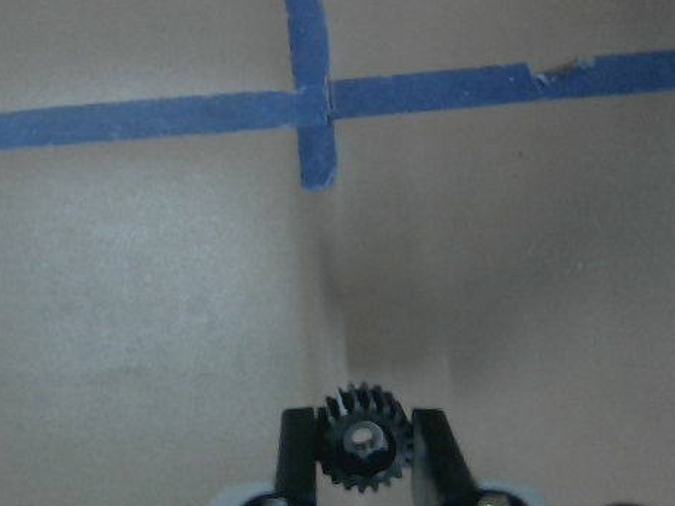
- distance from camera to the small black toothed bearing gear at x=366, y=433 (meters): 0.149
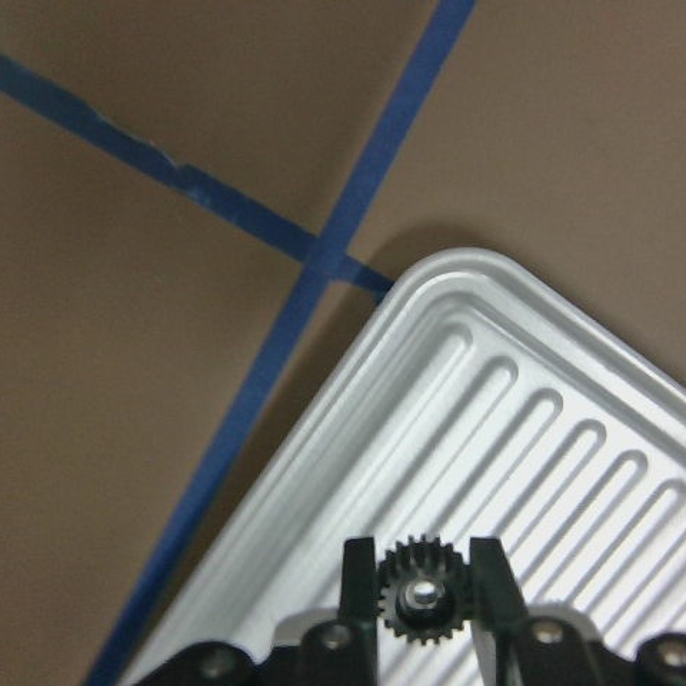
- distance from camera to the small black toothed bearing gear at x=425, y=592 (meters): 0.140
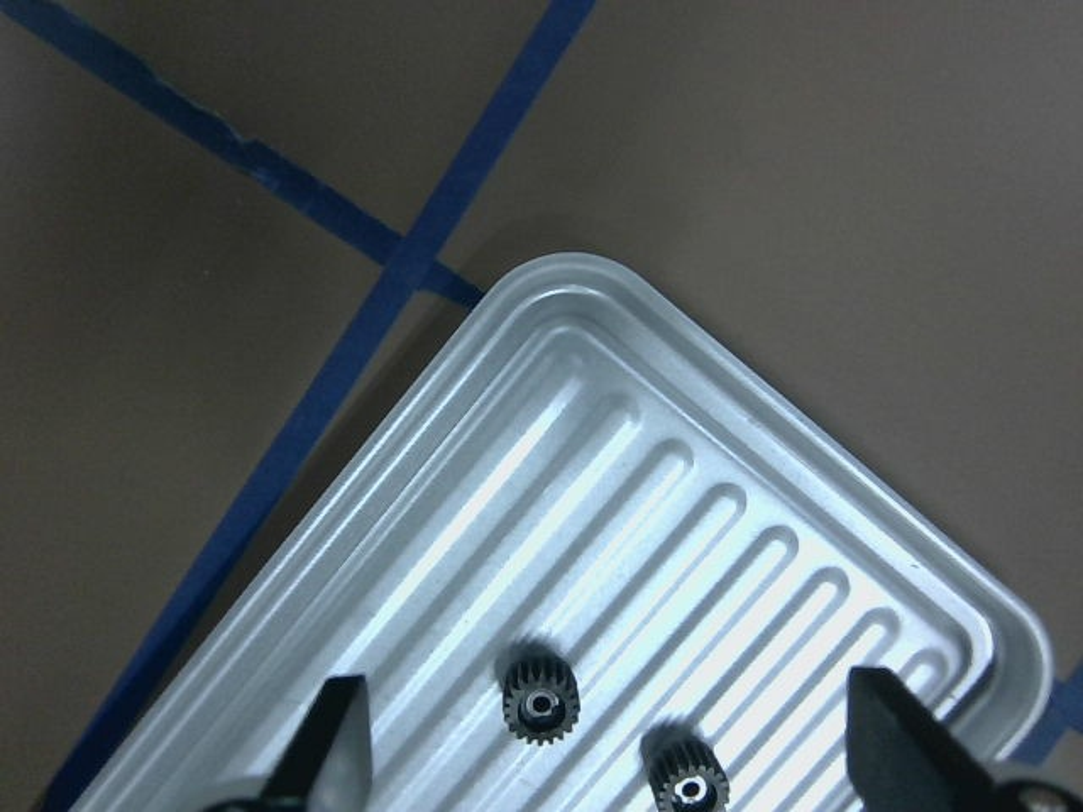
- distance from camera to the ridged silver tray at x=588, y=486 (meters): 0.221
